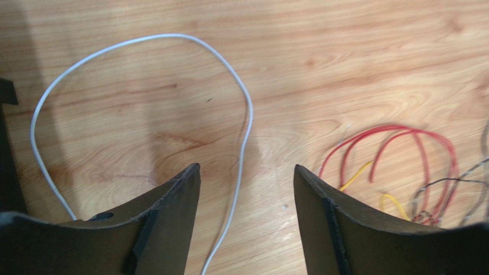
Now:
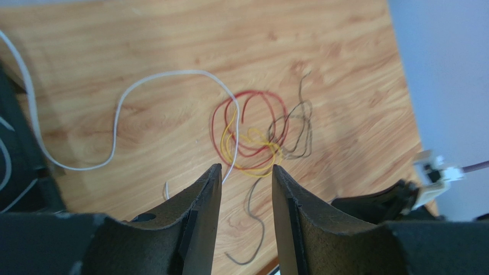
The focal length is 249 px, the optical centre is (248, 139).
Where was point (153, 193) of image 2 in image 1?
out of view
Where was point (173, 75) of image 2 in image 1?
[263, 85]
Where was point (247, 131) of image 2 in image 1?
[376, 197]
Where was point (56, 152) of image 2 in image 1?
[52, 204]
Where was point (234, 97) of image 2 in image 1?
[364, 135]
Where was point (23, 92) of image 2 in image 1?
[15, 99]
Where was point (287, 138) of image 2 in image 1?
[447, 214]
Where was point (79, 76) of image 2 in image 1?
[106, 77]
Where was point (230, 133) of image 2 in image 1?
hidden
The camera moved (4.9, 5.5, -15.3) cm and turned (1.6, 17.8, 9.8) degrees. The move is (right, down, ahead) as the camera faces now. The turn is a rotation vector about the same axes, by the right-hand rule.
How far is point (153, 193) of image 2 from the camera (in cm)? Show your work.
In image 1: out of view, so can't triangulate
Estimated depth ~ 31.4 cm
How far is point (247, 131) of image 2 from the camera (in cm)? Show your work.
In image 1: (376, 197)
Lens distortion: small
Corrected for the turn = (376, 197) rotated by (-1.6, -17.8, -9.8) degrees = (297, 184)
Disparity in y = 184 - 131 = 53 px
Pixels from centre = 184 - 139 = 45 px
Depth = (focal length * move down - pixels from centre * move ahead) / disparity = (249 * 5.5 - 45 * (-15.3)) / 53 = (1369.5 - (-688.5)) / 53 = 2058 / 53 = 38.8 cm
